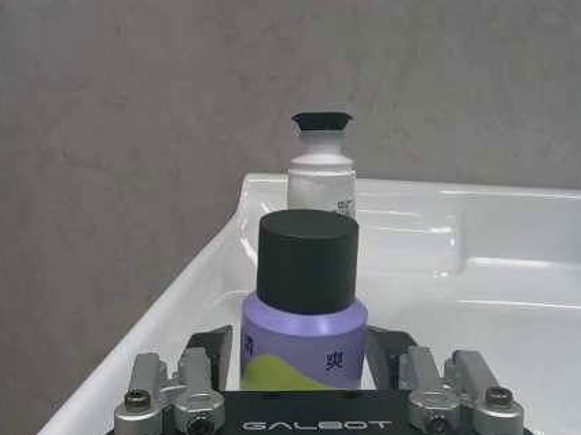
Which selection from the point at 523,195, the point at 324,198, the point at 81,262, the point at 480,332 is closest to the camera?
the point at 324,198

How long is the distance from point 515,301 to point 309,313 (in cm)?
31.2

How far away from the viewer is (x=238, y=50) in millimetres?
521

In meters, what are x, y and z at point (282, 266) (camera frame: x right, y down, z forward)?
(-0.003, 0.016, 0.172)

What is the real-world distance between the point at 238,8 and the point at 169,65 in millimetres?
88

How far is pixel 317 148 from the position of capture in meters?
0.31

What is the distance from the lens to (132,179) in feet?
1.86

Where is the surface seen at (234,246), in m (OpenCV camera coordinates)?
(-0.043, 0.022, 0.413)

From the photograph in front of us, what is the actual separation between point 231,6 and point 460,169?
0.27 meters

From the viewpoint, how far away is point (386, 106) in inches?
20.41

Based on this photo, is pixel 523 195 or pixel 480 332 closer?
pixel 480 332

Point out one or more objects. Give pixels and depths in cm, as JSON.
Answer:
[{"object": "black cap", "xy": [322, 121], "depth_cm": 31.6}]

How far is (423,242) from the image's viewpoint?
0.48 metres

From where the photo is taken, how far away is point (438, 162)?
1.726 feet

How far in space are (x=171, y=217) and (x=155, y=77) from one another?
146 mm

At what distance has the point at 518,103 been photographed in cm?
50.4

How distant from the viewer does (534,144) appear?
1.676 ft

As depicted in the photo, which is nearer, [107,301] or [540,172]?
[540,172]
